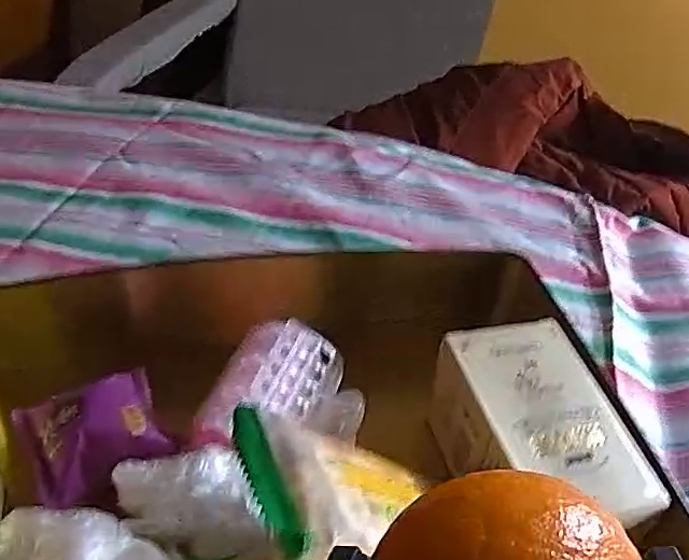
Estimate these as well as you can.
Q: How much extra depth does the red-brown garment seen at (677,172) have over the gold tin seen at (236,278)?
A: approx. 0.282 m
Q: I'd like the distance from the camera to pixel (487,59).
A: approx. 0.942 m
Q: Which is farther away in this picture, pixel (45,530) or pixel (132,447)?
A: pixel (132,447)
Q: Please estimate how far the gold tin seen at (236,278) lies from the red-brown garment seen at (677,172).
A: approx. 0.475 m
